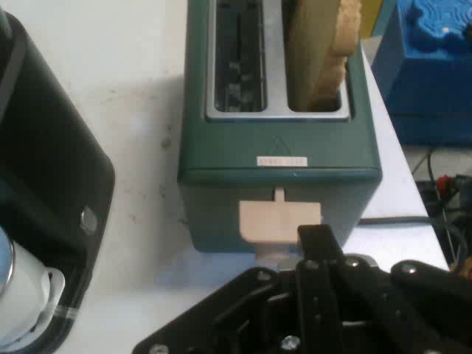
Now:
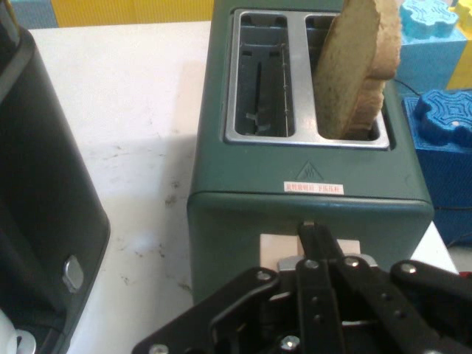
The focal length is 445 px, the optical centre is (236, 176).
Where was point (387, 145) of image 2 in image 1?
[347, 116]
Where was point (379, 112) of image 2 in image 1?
[342, 82]
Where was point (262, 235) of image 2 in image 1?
[241, 201]
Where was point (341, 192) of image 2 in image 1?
[305, 164]
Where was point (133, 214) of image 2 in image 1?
[133, 158]
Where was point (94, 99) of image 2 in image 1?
[83, 41]
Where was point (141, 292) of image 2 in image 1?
[147, 228]
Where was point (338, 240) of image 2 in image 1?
[303, 202]
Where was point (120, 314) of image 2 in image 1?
[131, 248]
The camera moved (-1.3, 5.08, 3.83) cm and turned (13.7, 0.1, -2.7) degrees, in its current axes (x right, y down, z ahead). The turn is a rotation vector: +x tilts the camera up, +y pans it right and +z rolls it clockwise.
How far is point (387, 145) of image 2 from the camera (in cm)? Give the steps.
In image 1: (347, 116)
Lens distortion: small
Without the rotation = (347, 116) rotated by (-13.7, -0.1, 2.7) degrees = (346, 228)
Disparity in y = 228 - 145 = 83 px
Pixels from centre = 228 - 176 = 52 px
Depth = (focal length * move down - pixels from centre * move ahead) / disparity = (445 * 5.08 - 52 * 3.83) / 83 = (2260.6 - 199.16) / 83 = 2061.44 / 83 = 24.8 cm
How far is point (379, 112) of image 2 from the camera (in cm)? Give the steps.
In image 1: (342, 82)
Lens distortion: small
Without the rotation = (342, 82) rotated by (-13.7, -0.1, 2.7) degrees = (341, 195)
Disparity in y = 195 - 112 = 83 px
Pixels from centre = 195 - 176 = 19 px
Depth = (focal length * move down - pixels from centre * move ahead) / disparity = (445 * 5.08 - 19 * 3.83) / 83 = (2260.6 - 72.77) / 83 = 2187.83 / 83 = 26.4 cm
